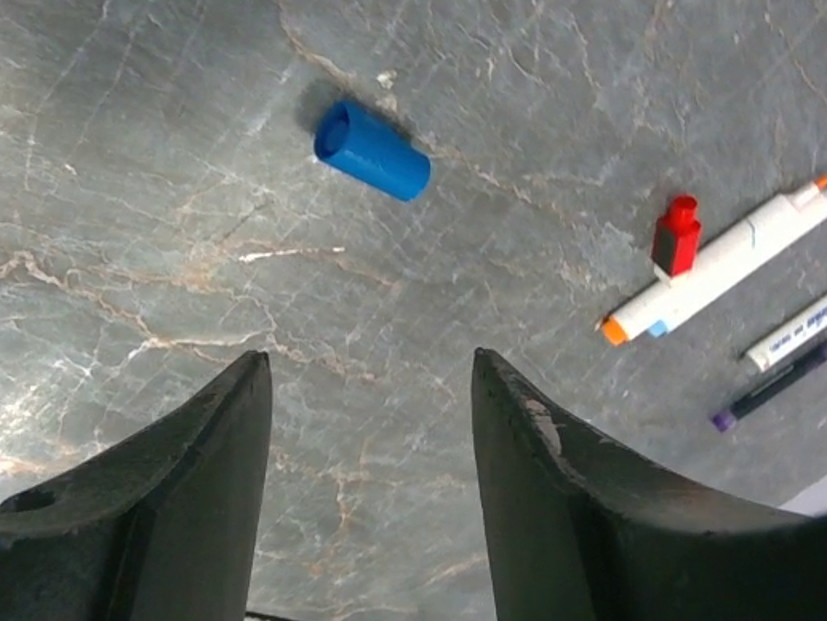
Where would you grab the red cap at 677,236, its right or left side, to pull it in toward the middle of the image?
Left.
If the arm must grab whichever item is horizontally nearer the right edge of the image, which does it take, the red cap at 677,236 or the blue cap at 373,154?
The red cap.
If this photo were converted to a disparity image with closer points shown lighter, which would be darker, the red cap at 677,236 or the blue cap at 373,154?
The red cap.
